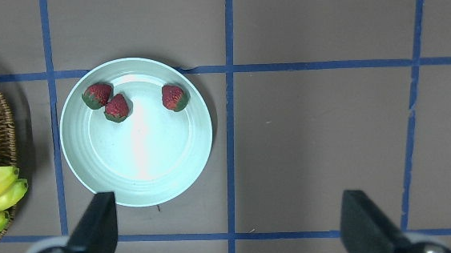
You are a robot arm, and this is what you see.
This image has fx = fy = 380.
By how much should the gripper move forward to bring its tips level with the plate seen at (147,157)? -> Moving straight along its axis, the tool tip reaches the level of the plate seen at (147,157) after 337 mm.
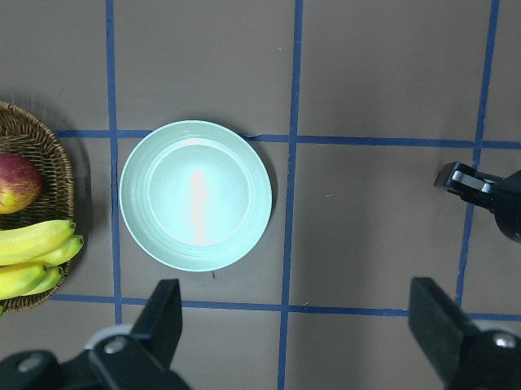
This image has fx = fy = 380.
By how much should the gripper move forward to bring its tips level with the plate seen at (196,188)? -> Moving straight along its axis, the tool tip reaches the level of the plate seen at (196,188) after 350 mm.
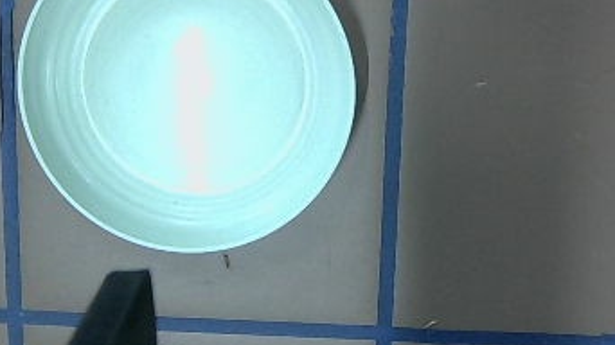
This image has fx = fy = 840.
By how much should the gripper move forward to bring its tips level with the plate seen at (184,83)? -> Moving straight along its axis, the tool tip reaches the level of the plate seen at (184,83) after 349 mm.
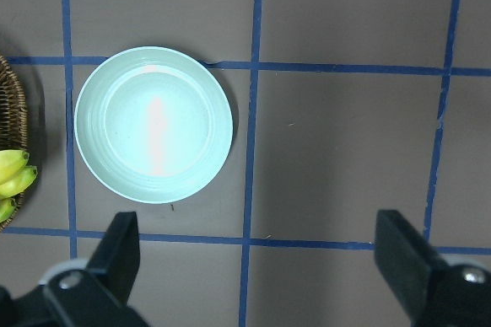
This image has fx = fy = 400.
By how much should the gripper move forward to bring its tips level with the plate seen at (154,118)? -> Moving straight along its axis, the tool tip reaches the level of the plate seen at (154,118) after 349 mm.
